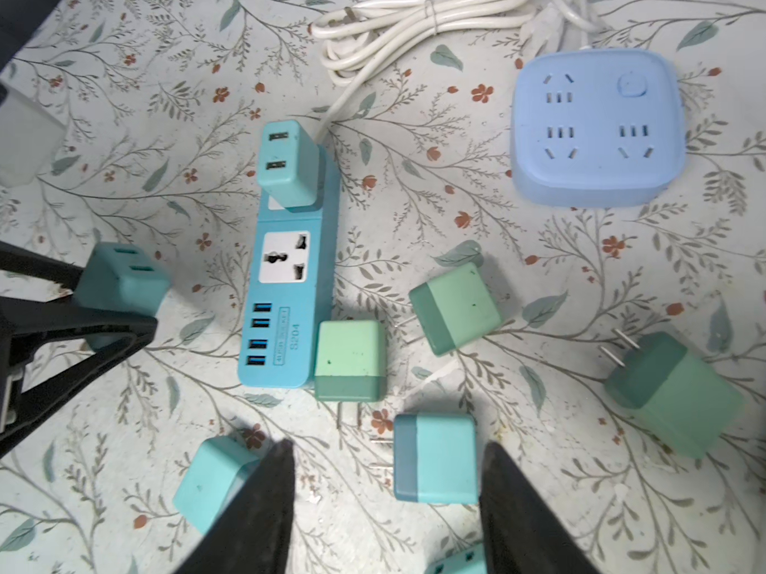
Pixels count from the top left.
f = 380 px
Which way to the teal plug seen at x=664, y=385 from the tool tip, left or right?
Right.
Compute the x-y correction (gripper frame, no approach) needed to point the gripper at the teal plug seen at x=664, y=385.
0.144 m to the right and 0.058 m down.
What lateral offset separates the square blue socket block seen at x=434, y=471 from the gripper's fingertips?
0.027 m to the right.
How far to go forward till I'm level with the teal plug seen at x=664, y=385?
0.078 m.
